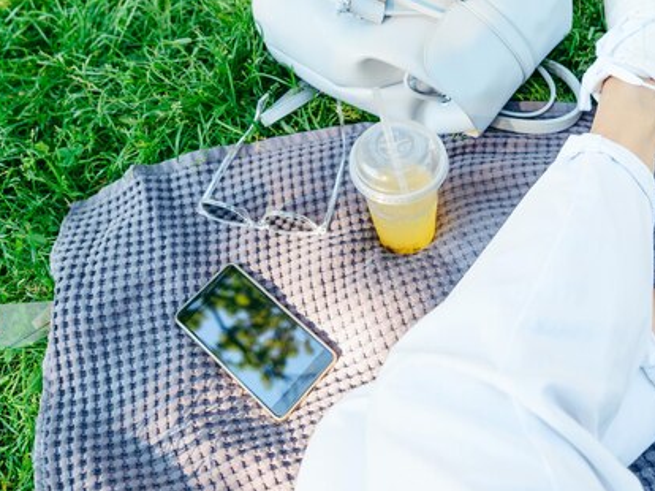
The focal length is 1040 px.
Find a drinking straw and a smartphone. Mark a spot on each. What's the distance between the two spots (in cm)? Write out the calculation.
Drinking straw: pixel (391, 141), depth ≈ 85.4 cm
Smartphone: pixel (257, 341), depth ≈ 90.9 cm
Difference in the image plane ≈ 21.2 cm
Depth difference = 90.9 − 85.4 = 5.5 cm
Total distance = √(difference in the image plane² + depth difference²) = √(21.2² + 5.5²) = 21.9 cm
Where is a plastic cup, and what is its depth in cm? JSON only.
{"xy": [401, 181], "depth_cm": 86.4}
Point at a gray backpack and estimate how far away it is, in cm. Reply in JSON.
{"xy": [413, 11], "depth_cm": 95.8}
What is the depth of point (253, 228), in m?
0.98
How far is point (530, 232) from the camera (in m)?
0.75
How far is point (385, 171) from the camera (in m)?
0.86
